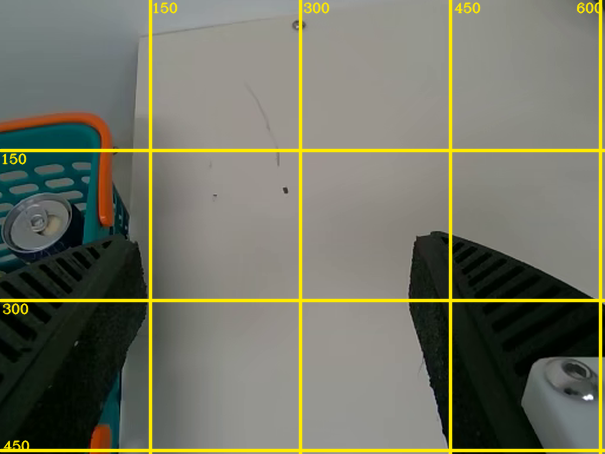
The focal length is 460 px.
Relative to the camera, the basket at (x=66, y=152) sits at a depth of 0.396 meters.
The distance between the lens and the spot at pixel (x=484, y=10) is 0.473 meters.
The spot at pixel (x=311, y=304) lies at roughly 0.332 meters from the camera.
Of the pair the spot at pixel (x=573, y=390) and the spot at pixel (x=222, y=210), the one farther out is the spot at pixel (x=222, y=210).
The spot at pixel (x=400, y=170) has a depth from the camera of 0.382 meters.
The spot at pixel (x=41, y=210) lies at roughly 0.369 meters from the camera.
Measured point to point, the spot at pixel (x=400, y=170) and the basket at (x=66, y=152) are 0.287 meters apart.
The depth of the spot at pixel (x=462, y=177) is 0.376 meters.
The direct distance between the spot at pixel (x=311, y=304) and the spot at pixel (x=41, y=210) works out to 0.230 meters.
